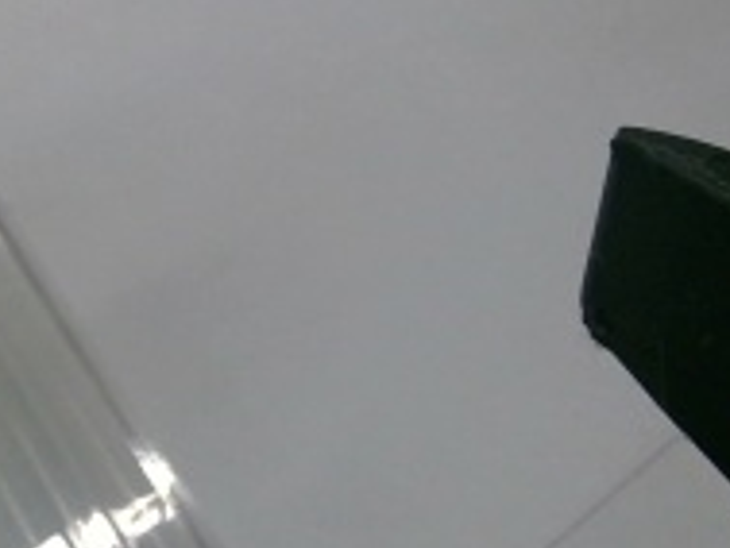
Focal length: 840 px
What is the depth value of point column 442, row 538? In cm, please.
22.7 cm
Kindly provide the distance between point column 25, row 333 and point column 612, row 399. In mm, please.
171 mm
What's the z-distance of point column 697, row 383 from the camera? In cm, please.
9.2 cm
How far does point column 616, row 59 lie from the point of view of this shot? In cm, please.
34.8 cm
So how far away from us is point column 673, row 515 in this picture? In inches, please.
9.8 in
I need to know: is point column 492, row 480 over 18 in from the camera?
no
